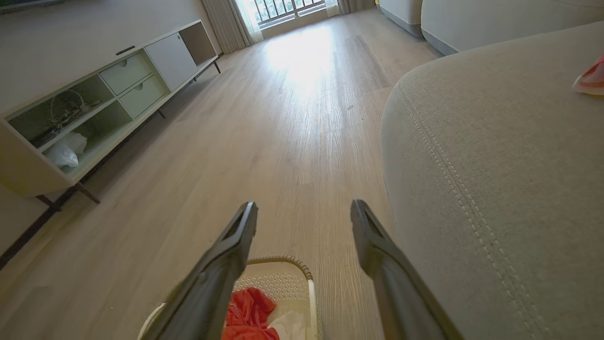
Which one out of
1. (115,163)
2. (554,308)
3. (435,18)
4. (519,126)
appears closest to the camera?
(554,308)

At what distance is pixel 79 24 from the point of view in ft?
4.713

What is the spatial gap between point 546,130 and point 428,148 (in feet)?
0.333

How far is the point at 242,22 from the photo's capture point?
300.7cm

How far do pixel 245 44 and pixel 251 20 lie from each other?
31.1 cm

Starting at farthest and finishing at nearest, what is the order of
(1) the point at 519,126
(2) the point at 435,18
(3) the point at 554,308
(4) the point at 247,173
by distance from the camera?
(2) the point at 435,18
(4) the point at 247,173
(1) the point at 519,126
(3) the point at 554,308

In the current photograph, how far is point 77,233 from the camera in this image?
3.312 feet

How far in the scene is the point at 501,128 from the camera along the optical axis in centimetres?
22.1

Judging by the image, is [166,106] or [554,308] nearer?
[554,308]

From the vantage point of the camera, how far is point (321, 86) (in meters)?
1.379

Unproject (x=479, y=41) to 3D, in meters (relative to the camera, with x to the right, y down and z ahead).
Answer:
(0.626, -0.450, 0.796)

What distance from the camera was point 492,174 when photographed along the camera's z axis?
7.81 inches

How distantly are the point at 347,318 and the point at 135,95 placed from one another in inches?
64.20

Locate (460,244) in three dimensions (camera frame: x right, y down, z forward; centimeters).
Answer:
(13.9, 6.5, 20.2)

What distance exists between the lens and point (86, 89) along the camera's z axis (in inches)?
48.67

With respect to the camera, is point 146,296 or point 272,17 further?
point 272,17

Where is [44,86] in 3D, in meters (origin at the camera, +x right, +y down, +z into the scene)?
(-1.409, -0.462, 1.215)

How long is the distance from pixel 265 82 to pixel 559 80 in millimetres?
1700

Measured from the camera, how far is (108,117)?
53.49 inches

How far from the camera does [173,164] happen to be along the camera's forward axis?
119.8 cm

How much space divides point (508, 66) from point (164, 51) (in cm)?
198.5

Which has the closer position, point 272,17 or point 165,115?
point 165,115

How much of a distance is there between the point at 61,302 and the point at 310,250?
85.2 centimetres
